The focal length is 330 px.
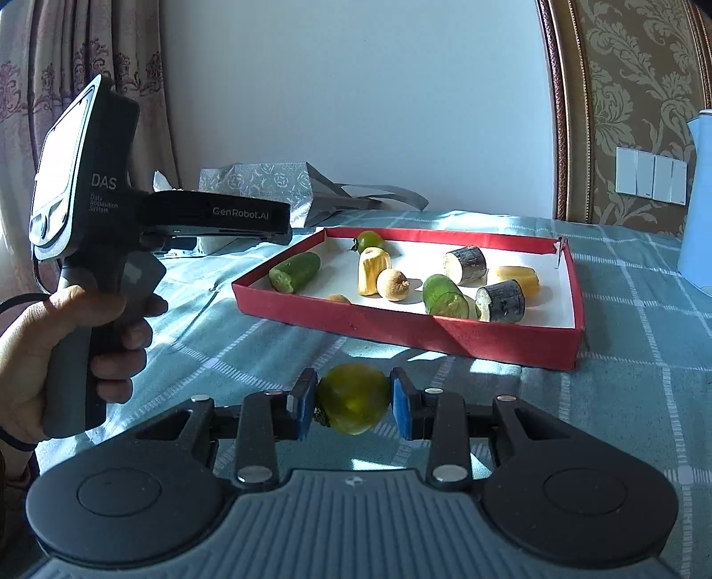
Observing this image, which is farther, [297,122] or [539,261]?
[297,122]

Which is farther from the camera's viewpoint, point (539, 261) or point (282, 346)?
point (539, 261)

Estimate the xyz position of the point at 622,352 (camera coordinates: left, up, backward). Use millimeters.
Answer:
(-213, -45, -197)

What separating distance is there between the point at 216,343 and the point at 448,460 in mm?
272

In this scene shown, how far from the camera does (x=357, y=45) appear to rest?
643 mm

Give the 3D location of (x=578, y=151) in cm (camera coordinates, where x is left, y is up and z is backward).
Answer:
(-41.6, 26.7, -46.7)

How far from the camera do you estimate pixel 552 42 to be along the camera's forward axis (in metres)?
0.384

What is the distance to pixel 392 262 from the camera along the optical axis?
381mm

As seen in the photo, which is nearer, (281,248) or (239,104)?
(281,248)

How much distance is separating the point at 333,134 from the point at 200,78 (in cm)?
59.3

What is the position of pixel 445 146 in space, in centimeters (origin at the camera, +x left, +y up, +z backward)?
(-20.7, 33.7, -67.4)

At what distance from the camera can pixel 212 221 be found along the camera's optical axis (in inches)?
6.41

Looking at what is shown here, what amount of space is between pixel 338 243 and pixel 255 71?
73.6 cm

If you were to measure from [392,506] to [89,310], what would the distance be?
161 millimetres

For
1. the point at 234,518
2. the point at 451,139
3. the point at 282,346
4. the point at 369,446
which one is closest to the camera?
the point at 234,518

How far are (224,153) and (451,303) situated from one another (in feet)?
3.356

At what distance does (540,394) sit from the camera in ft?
0.605

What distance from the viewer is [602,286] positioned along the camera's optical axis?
11.27 inches

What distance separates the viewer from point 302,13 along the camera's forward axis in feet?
2.118

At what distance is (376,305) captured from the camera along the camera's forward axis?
31.1cm

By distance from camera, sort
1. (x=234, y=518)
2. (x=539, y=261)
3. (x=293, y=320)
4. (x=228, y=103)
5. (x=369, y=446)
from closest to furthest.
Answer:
(x=234, y=518) < (x=369, y=446) < (x=293, y=320) < (x=539, y=261) < (x=228, y=103)

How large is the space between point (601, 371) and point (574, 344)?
0.042 meters

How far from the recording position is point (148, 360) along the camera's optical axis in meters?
0.274
